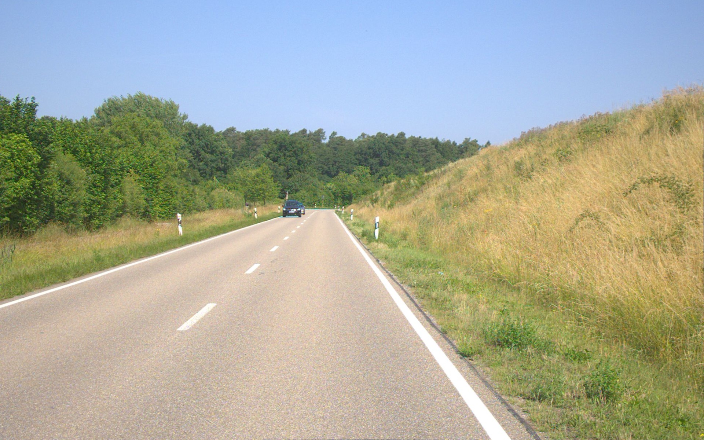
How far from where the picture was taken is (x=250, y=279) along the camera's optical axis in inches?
962

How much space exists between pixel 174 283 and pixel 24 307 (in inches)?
223

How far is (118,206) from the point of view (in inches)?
2920

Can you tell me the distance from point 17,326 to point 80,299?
169 inches

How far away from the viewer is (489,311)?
55.0 feet

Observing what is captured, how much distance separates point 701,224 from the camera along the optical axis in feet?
56.9

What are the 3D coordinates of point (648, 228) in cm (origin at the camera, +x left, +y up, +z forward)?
(-441, -20, 1851)

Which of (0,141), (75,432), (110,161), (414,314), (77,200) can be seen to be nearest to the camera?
(75,432)

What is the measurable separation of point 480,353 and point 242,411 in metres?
4.16

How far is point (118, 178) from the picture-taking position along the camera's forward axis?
232 feet

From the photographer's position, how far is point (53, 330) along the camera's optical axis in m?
14.4

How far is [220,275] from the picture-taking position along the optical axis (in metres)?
25.6

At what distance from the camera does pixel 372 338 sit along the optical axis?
14012mm

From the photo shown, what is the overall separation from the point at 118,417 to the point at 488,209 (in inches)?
1413

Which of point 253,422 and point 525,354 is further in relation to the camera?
point 525,354

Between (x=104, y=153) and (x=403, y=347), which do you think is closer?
(x=403, y=347)

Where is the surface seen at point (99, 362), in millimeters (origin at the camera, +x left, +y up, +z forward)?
(2316, -1352, 11643)

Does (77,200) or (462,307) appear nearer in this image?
(462,307)

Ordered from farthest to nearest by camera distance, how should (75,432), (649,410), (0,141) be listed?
(0,141)
(649,410)
(75,432)

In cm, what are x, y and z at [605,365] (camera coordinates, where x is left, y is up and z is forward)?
(-244, -142, 1200)

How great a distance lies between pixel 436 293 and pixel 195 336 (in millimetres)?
7165

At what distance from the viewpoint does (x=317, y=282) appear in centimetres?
2350

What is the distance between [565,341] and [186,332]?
14.1 feet
